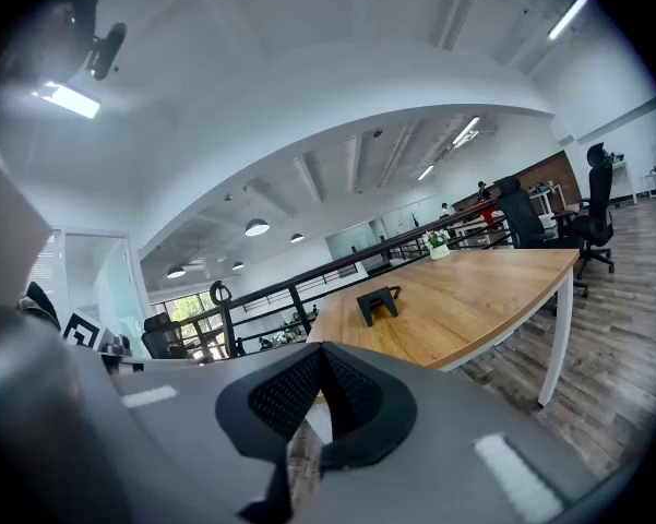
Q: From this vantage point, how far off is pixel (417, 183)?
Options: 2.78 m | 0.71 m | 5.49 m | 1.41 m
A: 5.49 m
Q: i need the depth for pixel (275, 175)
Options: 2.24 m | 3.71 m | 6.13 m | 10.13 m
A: 3.71 m
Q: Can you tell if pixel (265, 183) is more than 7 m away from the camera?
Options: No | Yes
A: No
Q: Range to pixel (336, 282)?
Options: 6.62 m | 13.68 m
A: 6.62 m
